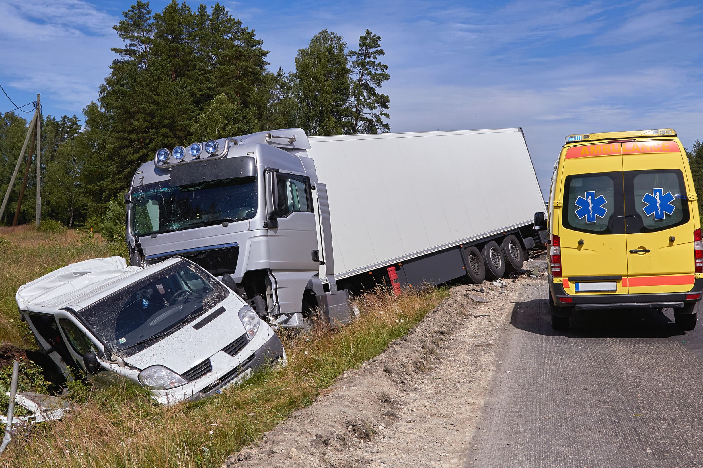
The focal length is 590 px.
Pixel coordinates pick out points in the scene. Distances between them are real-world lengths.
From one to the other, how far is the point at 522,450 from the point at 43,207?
248 feet

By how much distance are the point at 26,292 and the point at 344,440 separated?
17.6 feet

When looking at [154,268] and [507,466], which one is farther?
[154,268]

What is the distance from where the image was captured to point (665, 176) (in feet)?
25.7

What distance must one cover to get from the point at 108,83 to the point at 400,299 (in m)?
48.8

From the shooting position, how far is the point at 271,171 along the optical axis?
8.79 m

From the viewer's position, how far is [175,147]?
9.13 metres

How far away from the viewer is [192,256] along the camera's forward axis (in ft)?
28.6

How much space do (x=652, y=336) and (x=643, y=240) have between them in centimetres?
137

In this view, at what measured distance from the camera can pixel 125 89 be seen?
40265 mm

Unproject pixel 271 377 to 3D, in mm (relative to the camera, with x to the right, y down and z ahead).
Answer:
(-868, 1561, 6386)

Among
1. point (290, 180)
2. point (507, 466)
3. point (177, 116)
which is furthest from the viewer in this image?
point (177, 116)

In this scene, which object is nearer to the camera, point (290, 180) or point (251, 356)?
point (251, 356)

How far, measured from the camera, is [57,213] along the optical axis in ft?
242

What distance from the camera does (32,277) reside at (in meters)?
14.1

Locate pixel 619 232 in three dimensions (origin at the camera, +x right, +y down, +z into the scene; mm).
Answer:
(3625, -25, 7932)

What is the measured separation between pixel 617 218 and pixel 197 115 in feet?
127

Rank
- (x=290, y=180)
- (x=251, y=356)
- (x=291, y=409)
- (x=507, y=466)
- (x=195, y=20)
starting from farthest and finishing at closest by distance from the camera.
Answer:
(x=195, y=20) → (x=290, y=180) → (x=251, y=356) → (x=291, y=409) → (x=507, y=466)

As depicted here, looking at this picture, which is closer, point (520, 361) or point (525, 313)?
point (520, 361)

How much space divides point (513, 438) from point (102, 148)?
45869mm

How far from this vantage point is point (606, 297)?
793cm

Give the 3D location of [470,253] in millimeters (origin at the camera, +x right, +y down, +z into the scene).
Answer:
(3018, 501, 14846)

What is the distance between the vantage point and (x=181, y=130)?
137 feet
